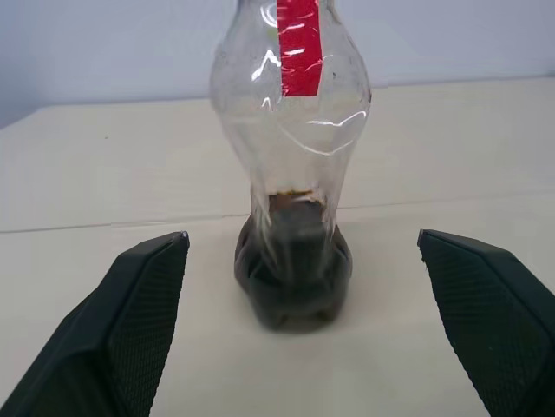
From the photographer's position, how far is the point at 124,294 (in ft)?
0.21

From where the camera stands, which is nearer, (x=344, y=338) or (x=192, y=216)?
(x=344, y=338)

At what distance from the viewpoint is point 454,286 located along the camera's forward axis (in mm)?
84

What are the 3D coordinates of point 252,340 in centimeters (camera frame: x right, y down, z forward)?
(-1.2, 6.1, 16.0)

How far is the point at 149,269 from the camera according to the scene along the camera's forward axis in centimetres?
7.3

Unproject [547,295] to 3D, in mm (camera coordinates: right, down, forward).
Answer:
(51, 16, 63)

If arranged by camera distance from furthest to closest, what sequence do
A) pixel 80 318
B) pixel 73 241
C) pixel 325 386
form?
pixel 73 241, pixel 325 386, pixel 80 318

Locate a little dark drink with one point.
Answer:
(292, 274)

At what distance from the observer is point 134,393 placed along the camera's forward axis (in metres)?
0.06

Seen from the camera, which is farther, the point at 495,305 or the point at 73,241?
the point at 73,241

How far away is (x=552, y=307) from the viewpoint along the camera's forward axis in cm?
6.1

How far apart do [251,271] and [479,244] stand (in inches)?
3.84

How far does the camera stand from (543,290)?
2.54 inches

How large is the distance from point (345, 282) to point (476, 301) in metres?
0.09

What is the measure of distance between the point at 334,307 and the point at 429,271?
0.08 m

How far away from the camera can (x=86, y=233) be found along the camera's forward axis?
25.5cm

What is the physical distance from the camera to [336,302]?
0.17 m

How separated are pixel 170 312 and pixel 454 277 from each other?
0.07 metres
